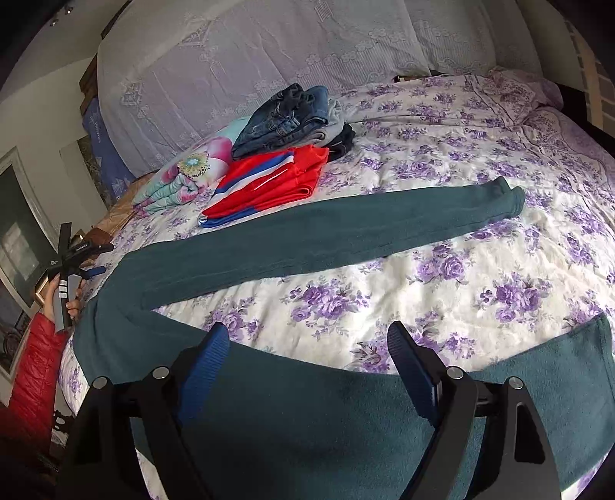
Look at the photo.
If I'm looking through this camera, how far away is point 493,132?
The camera sees point 493,132 at a depth of 33.9 cm.
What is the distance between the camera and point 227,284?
In camera coordinates, point 227,284 has a depth of 24.5 cm.
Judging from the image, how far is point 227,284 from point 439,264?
Point 227,284 and point 439,264 are 21.0 cm apart.
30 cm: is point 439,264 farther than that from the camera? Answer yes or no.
No
